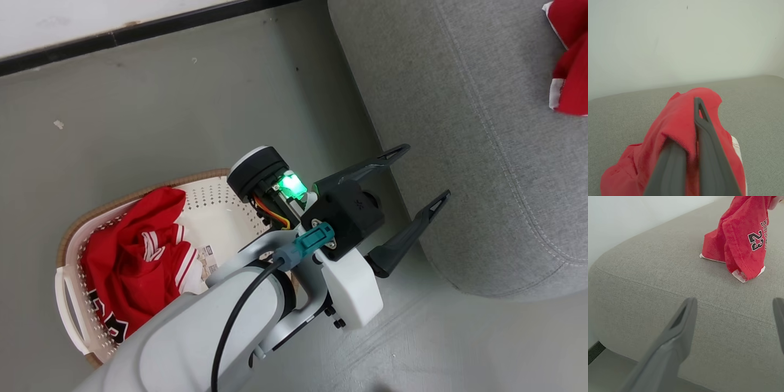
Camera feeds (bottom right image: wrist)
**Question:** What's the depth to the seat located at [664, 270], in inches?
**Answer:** 16.2

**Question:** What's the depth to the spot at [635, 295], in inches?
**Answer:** 16.4

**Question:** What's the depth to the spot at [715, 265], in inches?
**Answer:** 16.2

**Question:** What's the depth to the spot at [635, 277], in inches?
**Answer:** 16.5

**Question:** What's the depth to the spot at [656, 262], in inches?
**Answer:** 17.0

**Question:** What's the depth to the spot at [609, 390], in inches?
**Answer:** 23.8

